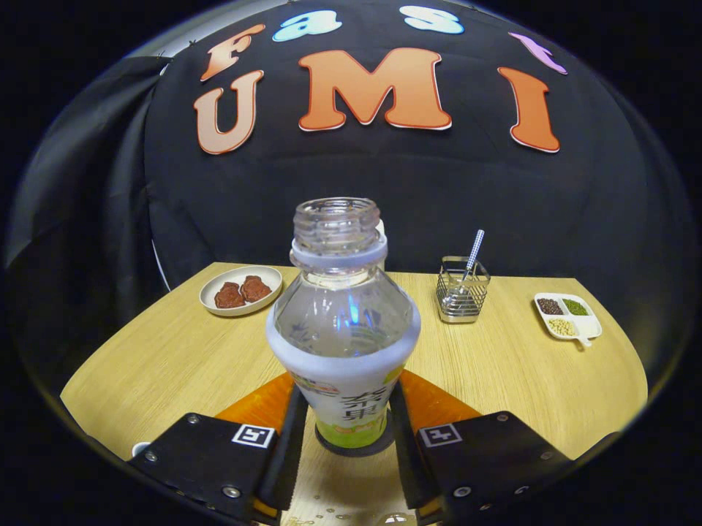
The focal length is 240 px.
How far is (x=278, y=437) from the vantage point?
0.220ft

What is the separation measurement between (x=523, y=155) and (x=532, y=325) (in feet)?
1.375

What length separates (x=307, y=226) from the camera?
0.075 meters

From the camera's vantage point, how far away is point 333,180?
53.8 centimetres

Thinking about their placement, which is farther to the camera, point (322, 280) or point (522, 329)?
point (522, 329)

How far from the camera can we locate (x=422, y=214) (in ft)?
1.700

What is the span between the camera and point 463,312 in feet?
1.209

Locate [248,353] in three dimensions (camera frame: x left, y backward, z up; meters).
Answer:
(0.156, -0.315, -0.157)

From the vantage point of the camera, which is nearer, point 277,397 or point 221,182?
point 277,397

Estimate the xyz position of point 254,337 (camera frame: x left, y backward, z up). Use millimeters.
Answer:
(161, -356, -139)

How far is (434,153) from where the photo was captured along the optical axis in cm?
44.4

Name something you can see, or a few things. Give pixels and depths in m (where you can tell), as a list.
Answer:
- wooden table (168, 365): 0.260 m
- cup (140, 447)
- utensil (462, 296): 0.375 m
- clear plastic bottle (344, 321)
- dark round coaster (327, 447)

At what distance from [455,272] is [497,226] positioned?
0.188 metres

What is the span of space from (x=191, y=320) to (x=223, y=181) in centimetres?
48.8

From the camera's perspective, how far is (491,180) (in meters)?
0.437

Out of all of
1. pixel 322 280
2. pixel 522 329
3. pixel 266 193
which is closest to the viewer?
pixel 322 280

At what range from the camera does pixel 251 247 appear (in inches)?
27.78

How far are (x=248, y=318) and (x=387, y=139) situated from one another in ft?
1.672
